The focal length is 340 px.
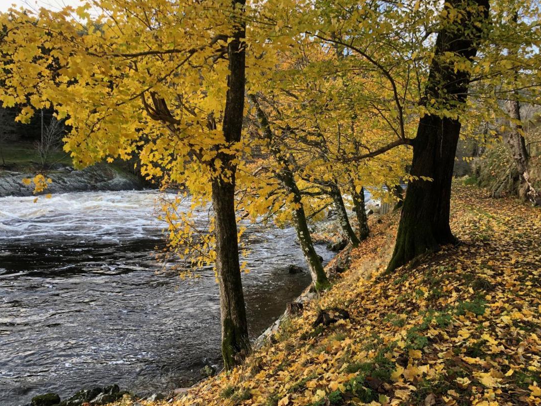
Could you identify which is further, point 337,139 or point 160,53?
point 337,139

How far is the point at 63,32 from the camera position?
3.52 metres

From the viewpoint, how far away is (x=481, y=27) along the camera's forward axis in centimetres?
435

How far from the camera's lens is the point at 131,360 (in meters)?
8.53

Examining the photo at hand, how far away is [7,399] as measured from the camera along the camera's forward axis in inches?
281

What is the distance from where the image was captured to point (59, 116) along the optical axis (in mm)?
4325

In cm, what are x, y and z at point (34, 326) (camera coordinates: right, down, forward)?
(-668, 350, 980)

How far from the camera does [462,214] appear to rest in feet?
39.3

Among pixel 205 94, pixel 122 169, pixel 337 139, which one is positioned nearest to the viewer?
pixel 205 94

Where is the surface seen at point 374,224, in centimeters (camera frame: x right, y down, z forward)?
(523, 106, 1692)

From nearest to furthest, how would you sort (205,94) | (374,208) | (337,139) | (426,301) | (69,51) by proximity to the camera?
(69,51)
(426,301)
(205,94)
(337,139)
(374,208)

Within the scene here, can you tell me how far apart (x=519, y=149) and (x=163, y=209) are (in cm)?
1305

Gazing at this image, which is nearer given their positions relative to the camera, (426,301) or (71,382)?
(426,301)

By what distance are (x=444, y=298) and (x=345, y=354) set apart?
2.00 metres

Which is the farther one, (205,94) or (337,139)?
(337,139)

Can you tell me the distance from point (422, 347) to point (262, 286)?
375 inches

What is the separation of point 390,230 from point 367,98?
26.0 feet

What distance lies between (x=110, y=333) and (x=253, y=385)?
6.70 m

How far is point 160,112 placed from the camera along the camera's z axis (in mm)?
5075

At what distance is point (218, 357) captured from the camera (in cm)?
855

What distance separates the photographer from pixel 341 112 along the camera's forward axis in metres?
5.89

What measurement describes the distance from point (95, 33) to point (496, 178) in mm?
18872

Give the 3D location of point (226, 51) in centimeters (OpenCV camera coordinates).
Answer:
(-66, -229, 519)
